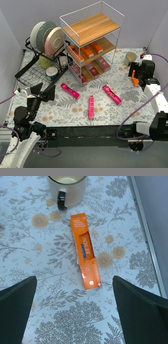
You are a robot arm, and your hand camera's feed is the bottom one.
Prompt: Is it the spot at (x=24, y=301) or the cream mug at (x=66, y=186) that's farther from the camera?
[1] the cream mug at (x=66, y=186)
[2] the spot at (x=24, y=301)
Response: 1

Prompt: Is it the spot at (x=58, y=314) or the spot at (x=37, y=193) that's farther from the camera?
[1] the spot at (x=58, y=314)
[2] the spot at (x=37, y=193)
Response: 2

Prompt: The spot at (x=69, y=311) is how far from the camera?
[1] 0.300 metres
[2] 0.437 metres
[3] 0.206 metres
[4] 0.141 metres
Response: 1

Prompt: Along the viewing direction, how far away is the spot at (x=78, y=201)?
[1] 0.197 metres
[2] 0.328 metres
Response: 2

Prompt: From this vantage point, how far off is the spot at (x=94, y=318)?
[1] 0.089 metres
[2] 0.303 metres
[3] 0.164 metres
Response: 2

